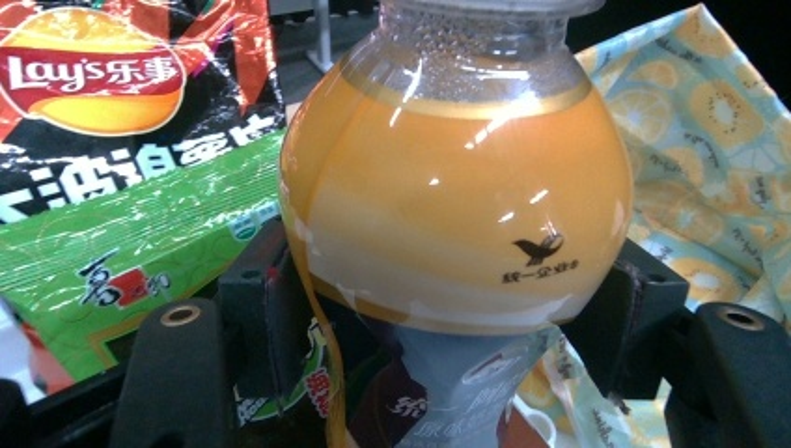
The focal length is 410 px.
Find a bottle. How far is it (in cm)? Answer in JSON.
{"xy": [457, 174], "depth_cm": 5.9}
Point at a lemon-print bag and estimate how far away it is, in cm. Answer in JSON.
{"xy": [702, 116], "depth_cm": 28.1}
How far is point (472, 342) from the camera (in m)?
0.07
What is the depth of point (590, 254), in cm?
6.4
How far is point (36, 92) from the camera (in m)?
0.14
